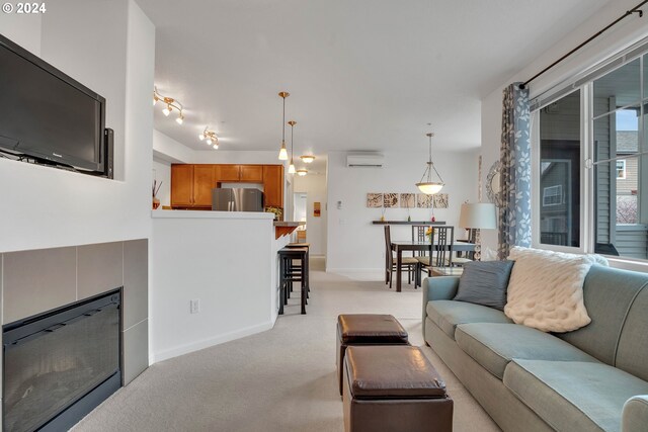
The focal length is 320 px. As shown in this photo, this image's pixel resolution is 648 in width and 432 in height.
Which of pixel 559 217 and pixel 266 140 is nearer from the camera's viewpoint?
pixel 559 217

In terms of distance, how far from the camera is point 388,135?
584 cm

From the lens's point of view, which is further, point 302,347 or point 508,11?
point 302,347

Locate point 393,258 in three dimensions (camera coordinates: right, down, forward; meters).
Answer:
(1.31, 0.80, 6.14)

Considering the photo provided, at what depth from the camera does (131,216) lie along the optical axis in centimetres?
227

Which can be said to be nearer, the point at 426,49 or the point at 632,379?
the point at 632,379

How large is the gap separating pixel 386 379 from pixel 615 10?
2.85 meters

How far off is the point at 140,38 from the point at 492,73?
128 inches

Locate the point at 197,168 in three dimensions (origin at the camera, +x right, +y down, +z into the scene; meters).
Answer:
(-2.63, -0.99, 6.76)

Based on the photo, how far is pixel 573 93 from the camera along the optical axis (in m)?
2.81

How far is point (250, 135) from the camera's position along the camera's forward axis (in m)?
5.80

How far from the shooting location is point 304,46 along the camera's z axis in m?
2.84

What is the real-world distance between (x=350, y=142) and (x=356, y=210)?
5.06 ft

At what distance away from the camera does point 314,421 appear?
1.81 meters

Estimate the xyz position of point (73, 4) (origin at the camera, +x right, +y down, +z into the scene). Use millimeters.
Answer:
(-1733, -1464, 2244)

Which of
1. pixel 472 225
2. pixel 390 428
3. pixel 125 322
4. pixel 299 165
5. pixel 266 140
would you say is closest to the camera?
pixel 390 428

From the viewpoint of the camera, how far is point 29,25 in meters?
2.16

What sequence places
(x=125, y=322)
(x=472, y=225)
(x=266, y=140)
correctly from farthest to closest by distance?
1. (x=266, y=140)
2. (x=472, y=225)
3. (x=125, y=322)

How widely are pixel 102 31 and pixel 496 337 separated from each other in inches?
127

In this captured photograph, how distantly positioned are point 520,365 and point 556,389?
0.72 feet

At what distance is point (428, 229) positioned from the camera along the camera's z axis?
254 inches

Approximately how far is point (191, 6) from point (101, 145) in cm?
120

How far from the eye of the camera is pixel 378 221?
7078mm
